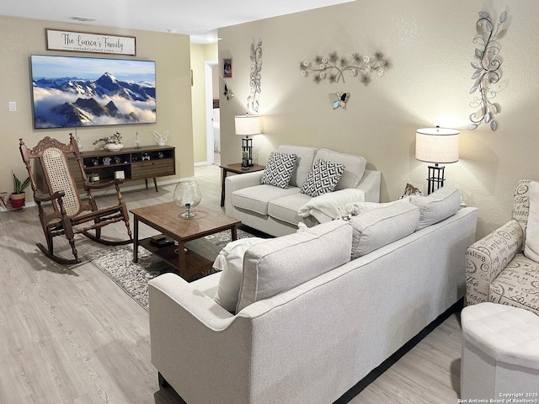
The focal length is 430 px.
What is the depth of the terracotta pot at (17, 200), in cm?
551.6
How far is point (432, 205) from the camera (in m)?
2.639
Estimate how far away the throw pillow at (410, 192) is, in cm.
367.4
